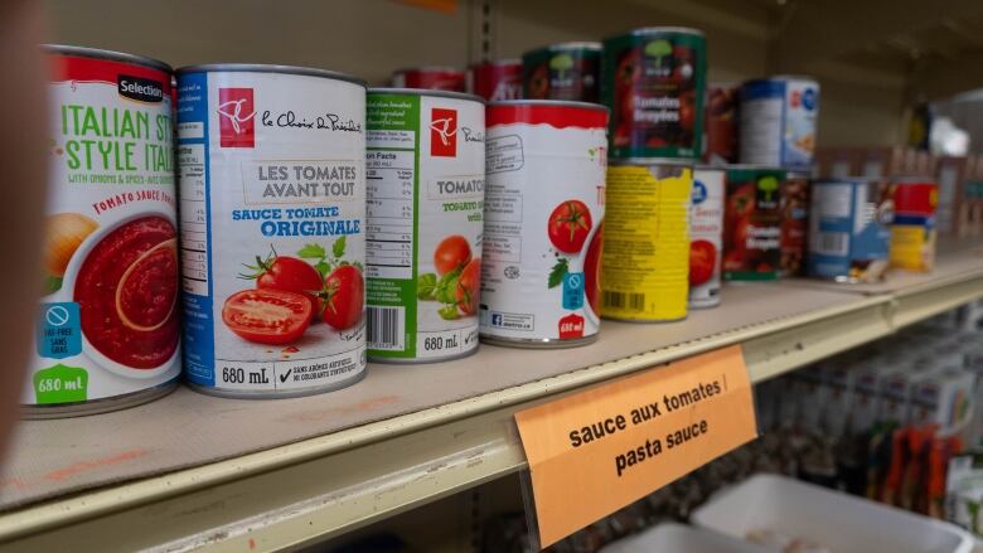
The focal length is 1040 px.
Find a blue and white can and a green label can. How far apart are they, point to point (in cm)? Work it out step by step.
Blue and white can: at (271, 228), depth ≈ 43.8 cm
Green label can: at (424, 222), depth ≈ 50.9 cm
Offset across the image ≈ 6.0 cm
Depth offset = 50.9 − 43.8 = 7.1 cm
Distance = √(offset across the image² + depth offset²) = √(6.0² + 7.1²) = 9.3 cm
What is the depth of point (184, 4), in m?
0.619
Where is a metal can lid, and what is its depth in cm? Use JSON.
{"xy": [271, 71], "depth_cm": 43.1}
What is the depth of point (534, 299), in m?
0.555
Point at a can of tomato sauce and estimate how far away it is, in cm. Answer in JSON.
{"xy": [107, 239], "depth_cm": 42.0}
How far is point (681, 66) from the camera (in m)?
0.653
